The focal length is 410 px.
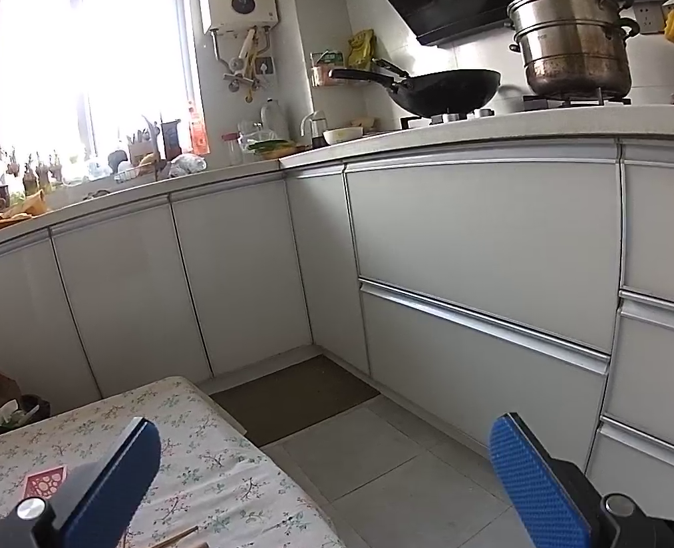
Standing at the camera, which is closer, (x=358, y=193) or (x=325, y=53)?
(x=358, y=193)

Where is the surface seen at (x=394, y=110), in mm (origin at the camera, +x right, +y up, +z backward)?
(239, 677, -1588)

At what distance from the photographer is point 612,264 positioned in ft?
1.621

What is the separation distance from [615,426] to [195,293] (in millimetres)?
1199

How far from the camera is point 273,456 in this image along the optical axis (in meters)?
1.037

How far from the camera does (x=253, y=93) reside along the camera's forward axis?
5.826 ft

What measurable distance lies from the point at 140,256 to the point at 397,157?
81.9 cm

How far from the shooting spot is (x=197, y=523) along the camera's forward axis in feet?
1.487

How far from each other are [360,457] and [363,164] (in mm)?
740

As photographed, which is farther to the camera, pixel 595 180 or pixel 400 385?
pixel 400 385

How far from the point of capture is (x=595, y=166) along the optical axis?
480mm

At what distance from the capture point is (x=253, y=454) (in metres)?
0.616

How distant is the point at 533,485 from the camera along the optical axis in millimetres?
80

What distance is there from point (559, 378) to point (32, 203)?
5.281 feet

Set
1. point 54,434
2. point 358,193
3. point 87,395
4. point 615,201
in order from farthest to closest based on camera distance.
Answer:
point 87,395
point 358,193
point 54,434
point 615,201

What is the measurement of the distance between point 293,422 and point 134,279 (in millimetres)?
662

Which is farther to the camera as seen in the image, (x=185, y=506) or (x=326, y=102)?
(x=326, y=102)

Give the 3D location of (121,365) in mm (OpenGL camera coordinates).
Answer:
(-695, -286, -1169)

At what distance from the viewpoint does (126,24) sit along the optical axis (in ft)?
5.029

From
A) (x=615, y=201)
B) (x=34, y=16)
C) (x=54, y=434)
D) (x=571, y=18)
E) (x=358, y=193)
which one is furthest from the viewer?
(x=34, y=16)

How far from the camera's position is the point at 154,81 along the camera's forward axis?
65.30 inches

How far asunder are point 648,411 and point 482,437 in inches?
16.84

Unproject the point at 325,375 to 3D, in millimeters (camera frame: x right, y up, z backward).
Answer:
(-40, -363, -1445)
